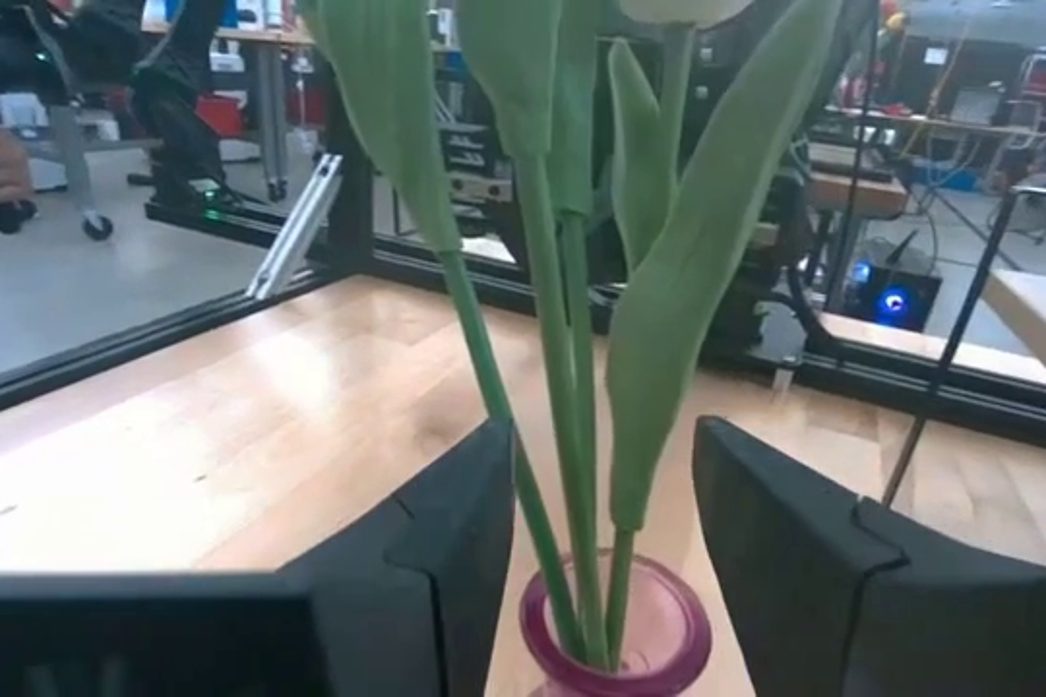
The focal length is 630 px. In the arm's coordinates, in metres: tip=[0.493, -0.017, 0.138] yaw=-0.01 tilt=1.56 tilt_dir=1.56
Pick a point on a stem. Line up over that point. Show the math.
Stem: pixel (568, 632)
Going straight down, the gripper lands at: (572, 661)
Offset right in the image ≈ -0.001 m
Offset up in the image ≈ 0.006 m
Image right, in the arm's axes = (cos(yaw), sin(yaw)) = (cos(-0.01), sin(-0.01)) = (1.000, -0.010)
Image up, in the arm's axes = (-sin(yaw), cos(yaw)) = (0.010, 1.000)
Move = offset right × image right + offset up × image up = -0.001 × (1.000, -0.010) + 0.006 × (0.010, 1.000) = (-0.001, 0.006) m
Goal = tip + move = (0.493, -0.017) + (-0.001, 0.006) = (0.492, -0.011) m
Length of the move = √((-0.001)² + 0.006²) = 0.006 m
Lined up before the move (within 0.02 m)? 0.006 < 0.02, so yes
